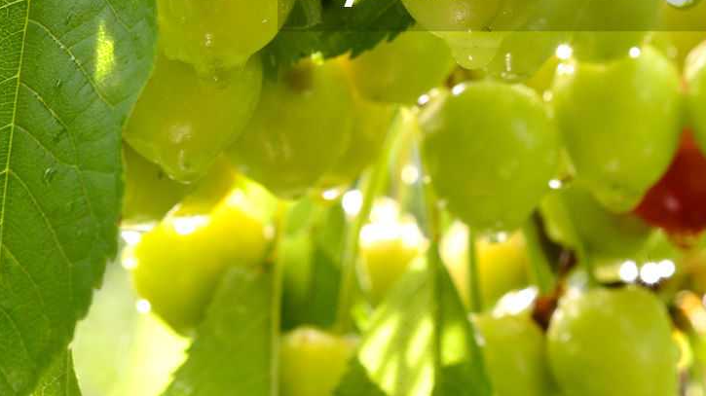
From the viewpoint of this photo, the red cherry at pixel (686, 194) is 24.2 cm away.
